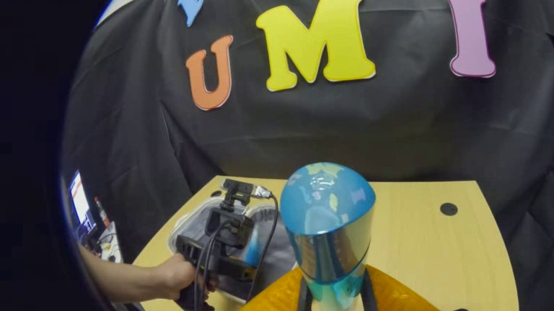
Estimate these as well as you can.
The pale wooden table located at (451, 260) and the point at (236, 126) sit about ninety-two centimetres from each other.
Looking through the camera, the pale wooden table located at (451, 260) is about thirty-three centimetres away.
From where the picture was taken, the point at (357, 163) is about seventy-three centimetres away.
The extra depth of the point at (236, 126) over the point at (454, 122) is forty-six centimetres.
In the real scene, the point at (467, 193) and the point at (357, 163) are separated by thirty-nine centimetres, point to point.
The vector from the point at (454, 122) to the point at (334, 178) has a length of sixty-five centimetres.
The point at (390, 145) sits sixty-four centimetres from the camera.
